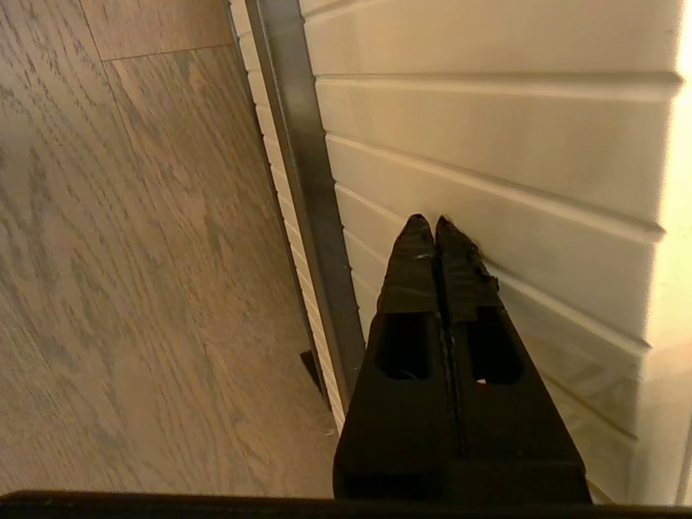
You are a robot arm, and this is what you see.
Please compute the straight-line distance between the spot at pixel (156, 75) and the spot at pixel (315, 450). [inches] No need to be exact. approx 18in
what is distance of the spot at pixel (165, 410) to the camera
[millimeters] It's about 505mm away.
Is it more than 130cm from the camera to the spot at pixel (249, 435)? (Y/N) N.
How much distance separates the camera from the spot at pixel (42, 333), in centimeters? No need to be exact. Maybe 44cm.
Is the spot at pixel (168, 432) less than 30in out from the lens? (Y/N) Y.
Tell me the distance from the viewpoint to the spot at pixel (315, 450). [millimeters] Approximately 597mm.
